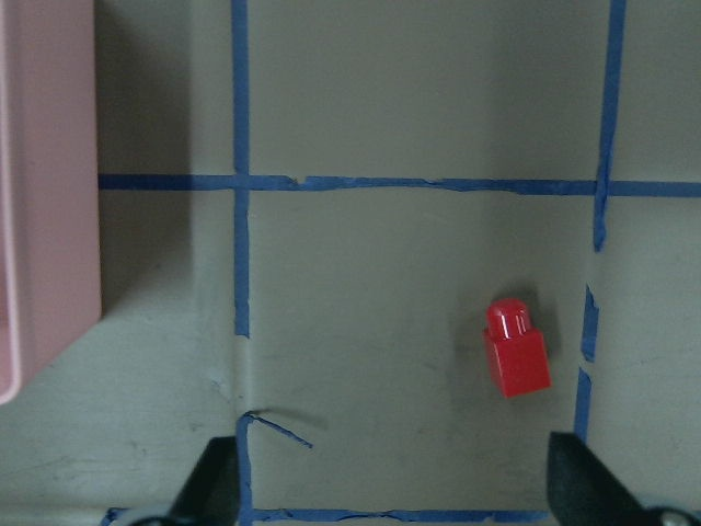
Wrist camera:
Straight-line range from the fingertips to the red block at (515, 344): 7.1 in.
